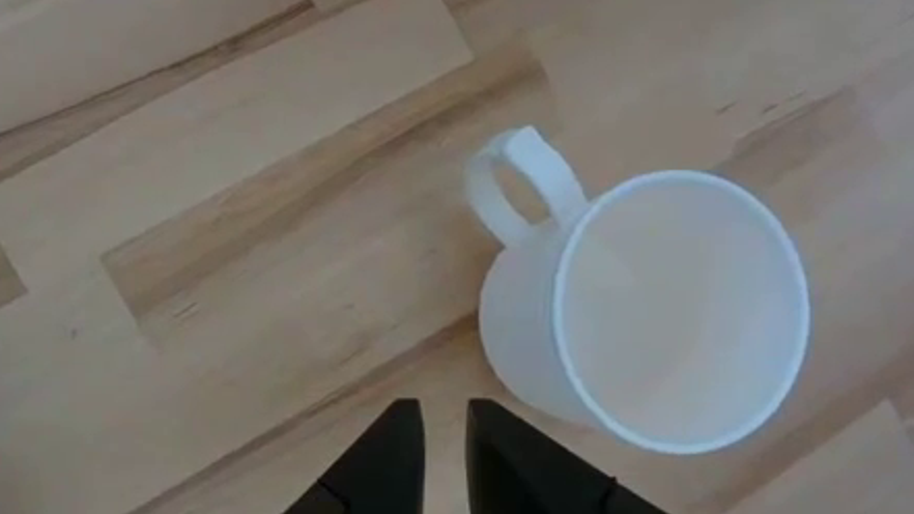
Query: Please say distance from gripper finger tip until the white mug at x=655, y=311.
[a] 183 mm
[b] 91 mm
[c] 46 mm
Result: [a]
